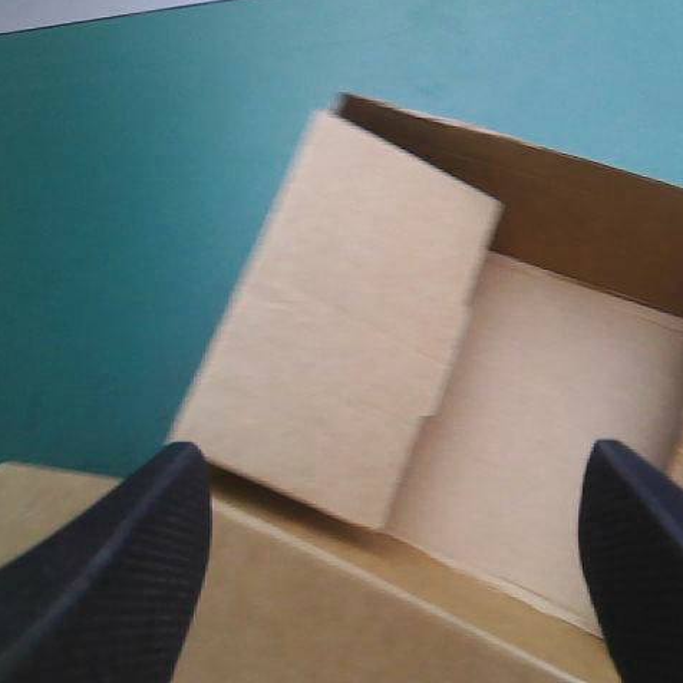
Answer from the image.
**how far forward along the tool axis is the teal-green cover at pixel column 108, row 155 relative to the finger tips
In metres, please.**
0.392 m

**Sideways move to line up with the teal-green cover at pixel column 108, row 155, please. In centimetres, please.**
19.2 cm left

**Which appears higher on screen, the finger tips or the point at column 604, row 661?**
the finger tips

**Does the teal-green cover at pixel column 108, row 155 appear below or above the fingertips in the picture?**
above

